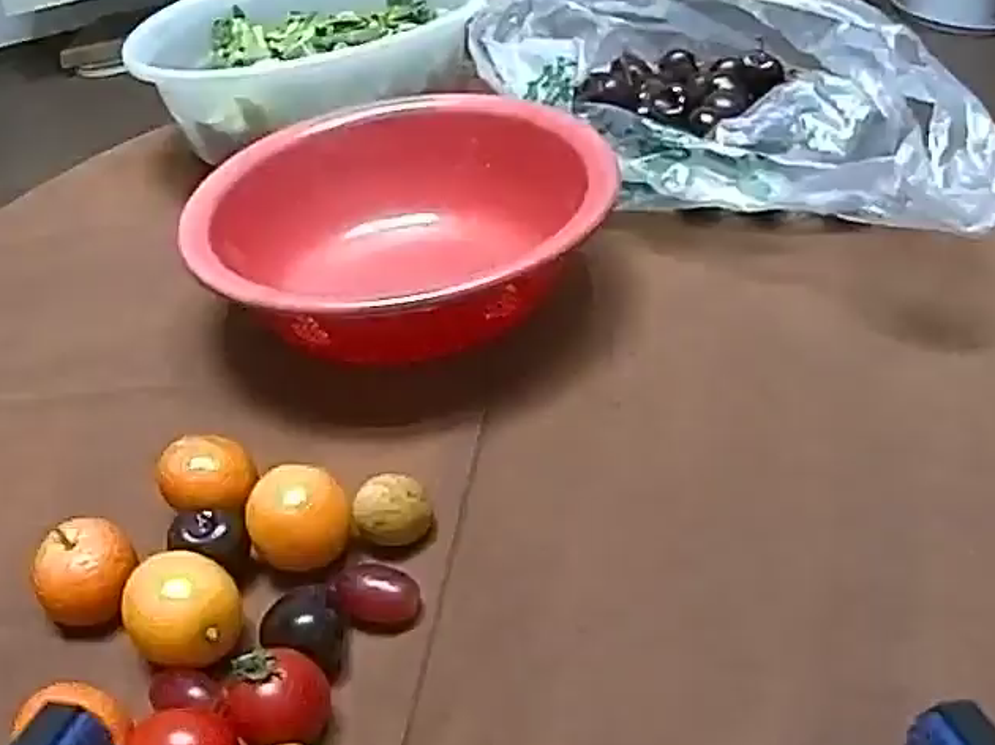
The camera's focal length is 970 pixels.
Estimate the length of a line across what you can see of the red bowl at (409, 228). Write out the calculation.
Real size ≈ 18.1 cm
Opposite edges: (200, 281), (617, 177)
Apparent size = √((617 - 200)² + (281 - 177)²) = 430 px
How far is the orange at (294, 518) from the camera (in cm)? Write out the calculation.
Real size ≈ 3.6 cm
Opposite edges: (245, 518), (349, 518)
Apparent size = 349 - 245 = 104 px
Depth = focal length · real size / apparent size = 970 · 3.6 / 104 = 33.6 cm
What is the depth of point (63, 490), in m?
0.374
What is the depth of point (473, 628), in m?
0.311
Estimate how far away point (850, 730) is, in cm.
27.1
